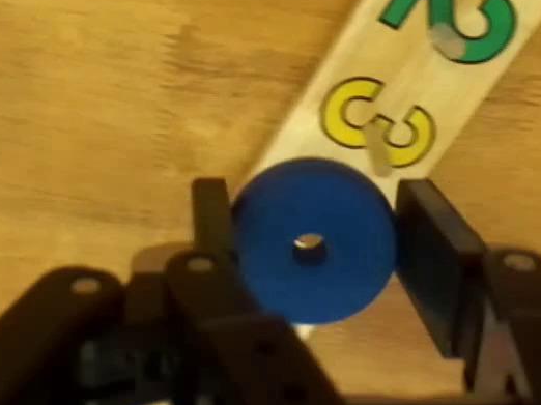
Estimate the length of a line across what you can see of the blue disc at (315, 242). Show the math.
Physical size ≈ 3.7 cm
Opposite edges: (306, 159), (325, 322)
Size in pixels = √((325 - 306)² + (322 - 159)²) = 164 px
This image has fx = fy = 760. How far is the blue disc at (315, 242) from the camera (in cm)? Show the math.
Distance from the camera = focal length · physical size / size in pixels = 760 · 3.7 / 164 = 17.1 cm
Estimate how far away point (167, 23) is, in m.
0.272
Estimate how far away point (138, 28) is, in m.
0.274
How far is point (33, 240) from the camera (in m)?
0.313
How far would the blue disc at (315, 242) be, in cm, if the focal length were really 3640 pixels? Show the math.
Distance from the camera = focal length · physical size / size in pixels = 3640 · 3.7 / 164 = 82.1 cm
